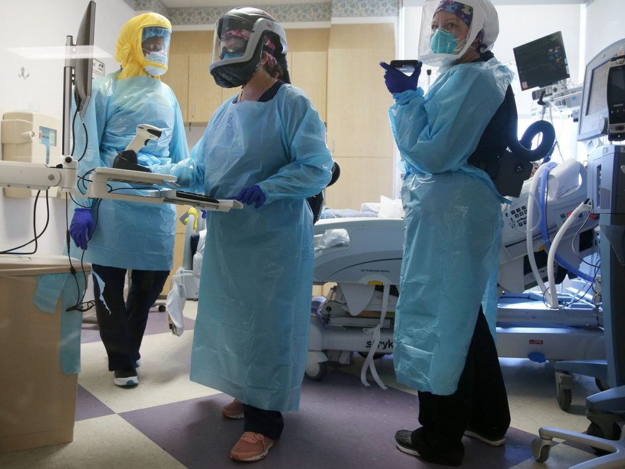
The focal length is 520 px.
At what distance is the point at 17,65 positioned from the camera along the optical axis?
2.99 m

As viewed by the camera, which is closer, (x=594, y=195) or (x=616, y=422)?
(x=616, y=422)

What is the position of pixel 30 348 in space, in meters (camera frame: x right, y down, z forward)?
(-0.86, 0.35, 1.57)

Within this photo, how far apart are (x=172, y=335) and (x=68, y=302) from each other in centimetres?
166

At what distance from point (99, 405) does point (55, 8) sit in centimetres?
269

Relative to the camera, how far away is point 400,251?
7.72 feet

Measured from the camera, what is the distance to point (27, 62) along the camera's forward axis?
309cm

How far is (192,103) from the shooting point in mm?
4905

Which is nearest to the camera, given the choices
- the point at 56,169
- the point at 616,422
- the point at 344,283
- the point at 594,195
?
the point at 56,169

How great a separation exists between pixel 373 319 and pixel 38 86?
252 centimetres

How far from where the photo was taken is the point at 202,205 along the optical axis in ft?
4.70

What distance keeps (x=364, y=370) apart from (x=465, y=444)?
0.67m

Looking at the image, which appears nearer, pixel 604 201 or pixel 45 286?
pixel 45 286

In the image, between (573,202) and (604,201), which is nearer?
(604,201)

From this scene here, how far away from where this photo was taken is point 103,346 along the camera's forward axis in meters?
2.90

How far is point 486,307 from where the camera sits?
172cm

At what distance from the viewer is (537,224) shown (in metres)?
2.25

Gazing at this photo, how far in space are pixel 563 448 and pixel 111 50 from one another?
415 cm

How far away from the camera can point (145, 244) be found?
2.22 meters

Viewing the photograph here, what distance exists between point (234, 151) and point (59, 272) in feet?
2.19

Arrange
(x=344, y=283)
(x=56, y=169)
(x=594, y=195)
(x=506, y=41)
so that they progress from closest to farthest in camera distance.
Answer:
(x=56, y=169)
(x=594, y=195)
(x=344, y=283)
(x=506, y=41)

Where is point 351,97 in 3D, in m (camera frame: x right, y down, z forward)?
(0.36, -1.25, 4.71)

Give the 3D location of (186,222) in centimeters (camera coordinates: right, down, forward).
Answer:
(-72, -7, 294)
